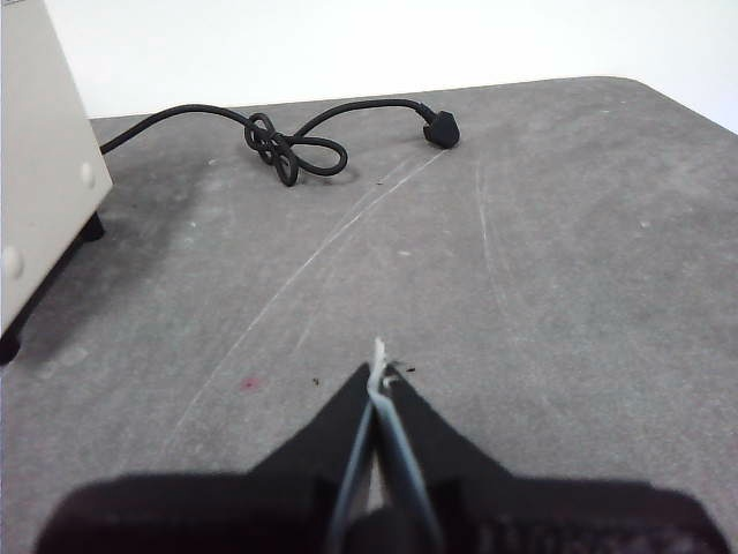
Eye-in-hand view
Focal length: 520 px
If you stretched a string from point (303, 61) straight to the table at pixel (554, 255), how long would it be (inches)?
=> Roughly 19 inches
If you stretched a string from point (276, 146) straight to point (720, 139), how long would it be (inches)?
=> Roughly 17 inches
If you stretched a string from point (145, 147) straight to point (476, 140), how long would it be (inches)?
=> Roughly 15 inches
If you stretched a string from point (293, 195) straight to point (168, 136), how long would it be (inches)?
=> Roughly 10 inches
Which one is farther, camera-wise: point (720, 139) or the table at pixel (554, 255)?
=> Point (720, 139)
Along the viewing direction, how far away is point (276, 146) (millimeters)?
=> Roughly 510 millimeters
